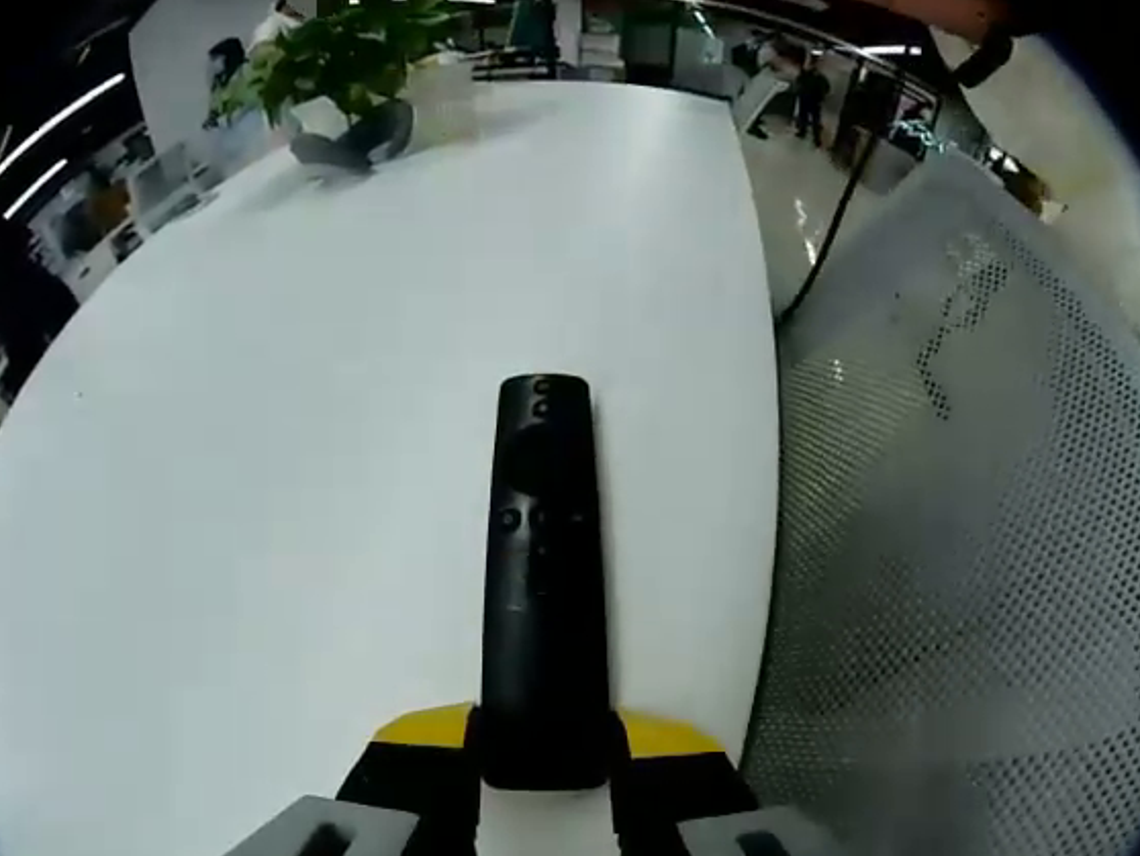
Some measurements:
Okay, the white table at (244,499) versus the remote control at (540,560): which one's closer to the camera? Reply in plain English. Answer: The remote control, it seems.
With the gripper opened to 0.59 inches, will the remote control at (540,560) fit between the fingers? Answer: No.
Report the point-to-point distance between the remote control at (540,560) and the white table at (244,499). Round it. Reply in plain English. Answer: My estimate is 6 inches.
